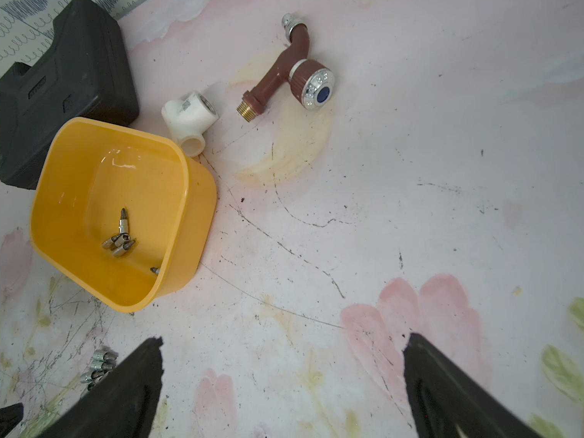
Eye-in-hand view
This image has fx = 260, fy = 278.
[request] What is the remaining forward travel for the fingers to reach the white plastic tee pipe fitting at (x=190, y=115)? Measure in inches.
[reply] 9.3in
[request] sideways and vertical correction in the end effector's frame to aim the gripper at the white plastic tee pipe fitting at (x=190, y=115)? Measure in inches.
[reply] Left: 4.1in / up: 1.6in
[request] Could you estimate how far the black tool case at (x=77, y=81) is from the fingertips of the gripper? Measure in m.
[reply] 0.405m
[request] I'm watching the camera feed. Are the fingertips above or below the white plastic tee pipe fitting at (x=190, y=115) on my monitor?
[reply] Below
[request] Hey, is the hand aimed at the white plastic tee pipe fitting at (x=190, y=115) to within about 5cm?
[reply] Nope
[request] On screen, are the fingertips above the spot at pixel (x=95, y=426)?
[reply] Yep
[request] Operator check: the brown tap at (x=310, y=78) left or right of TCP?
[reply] Right
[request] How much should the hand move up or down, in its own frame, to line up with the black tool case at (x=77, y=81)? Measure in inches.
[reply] Up: 2.7in
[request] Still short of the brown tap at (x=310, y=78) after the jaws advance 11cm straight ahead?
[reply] Yep
